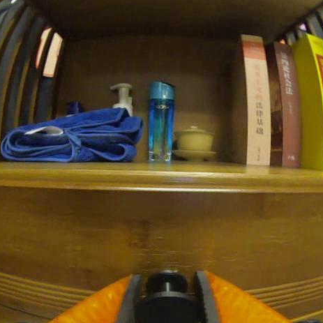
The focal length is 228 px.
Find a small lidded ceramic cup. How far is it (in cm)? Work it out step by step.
Position in the image: (194, 142)
Endpoints: (174, 143), (213, 143)
Span in pixels = 213 - 174 = 39 px
Real span ≈ 7.7 cm
Distance = focal length · real span / span in pixels = 228 · 7.7 / 39 = 45.0 cm
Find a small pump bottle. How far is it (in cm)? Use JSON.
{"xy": [123, 98], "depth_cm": 46.8}
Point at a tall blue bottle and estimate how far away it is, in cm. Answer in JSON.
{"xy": [160, 121], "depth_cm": 45.3}
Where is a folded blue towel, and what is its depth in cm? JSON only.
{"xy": [75, 136], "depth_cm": 25.4}
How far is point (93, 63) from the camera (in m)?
0.486
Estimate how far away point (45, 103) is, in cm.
45.1
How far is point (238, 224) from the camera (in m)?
0.156
